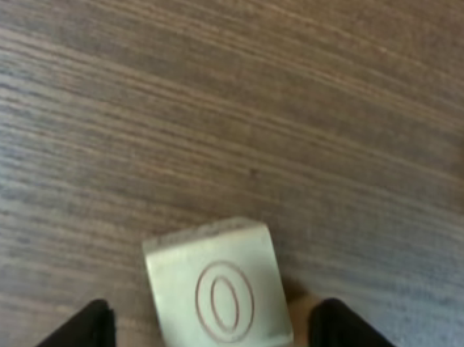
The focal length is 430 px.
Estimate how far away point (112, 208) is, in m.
0.128
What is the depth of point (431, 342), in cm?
14.7
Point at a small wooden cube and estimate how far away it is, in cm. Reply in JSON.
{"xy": [211, 262], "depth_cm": 9.9}
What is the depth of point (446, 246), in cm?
15.1
